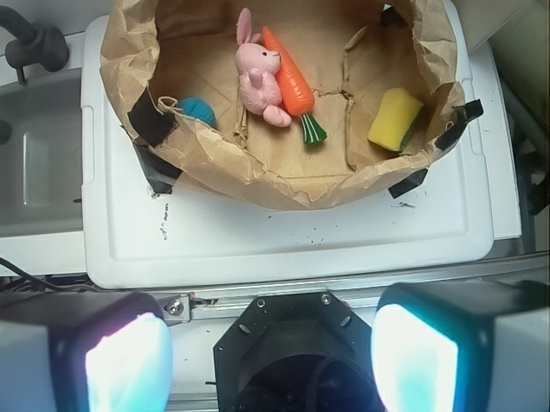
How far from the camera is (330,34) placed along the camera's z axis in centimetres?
29.5

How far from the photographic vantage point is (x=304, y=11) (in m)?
0.289

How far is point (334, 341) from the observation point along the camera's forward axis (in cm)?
22.8

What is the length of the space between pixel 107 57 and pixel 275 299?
0.237 m

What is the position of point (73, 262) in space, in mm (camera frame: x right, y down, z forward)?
(-215, 60, 286)

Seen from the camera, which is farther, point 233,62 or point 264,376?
point 233,62

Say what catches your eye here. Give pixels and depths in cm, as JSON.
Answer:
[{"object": "grey sink", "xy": [41, 162], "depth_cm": 33.4}, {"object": "white tray-like table", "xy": [283, 240], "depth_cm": 28.0}, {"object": "carrot", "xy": [290, 85], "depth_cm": 26.6}, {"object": "bunny", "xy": [257, 72], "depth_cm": 23.7}]

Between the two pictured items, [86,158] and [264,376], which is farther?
[86,158]

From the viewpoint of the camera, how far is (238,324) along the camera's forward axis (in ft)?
0.854

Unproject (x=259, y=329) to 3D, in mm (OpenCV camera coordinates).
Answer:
(-14, 114, 260)

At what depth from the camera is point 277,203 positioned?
0.580ft

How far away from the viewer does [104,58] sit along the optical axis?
192 millimetres

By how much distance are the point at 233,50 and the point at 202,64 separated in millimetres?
35

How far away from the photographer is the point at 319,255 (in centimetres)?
27.9

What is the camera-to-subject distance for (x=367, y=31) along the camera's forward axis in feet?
0.935

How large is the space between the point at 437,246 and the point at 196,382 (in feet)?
0.935

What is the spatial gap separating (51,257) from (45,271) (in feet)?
0.057

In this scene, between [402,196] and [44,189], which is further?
[44,189]
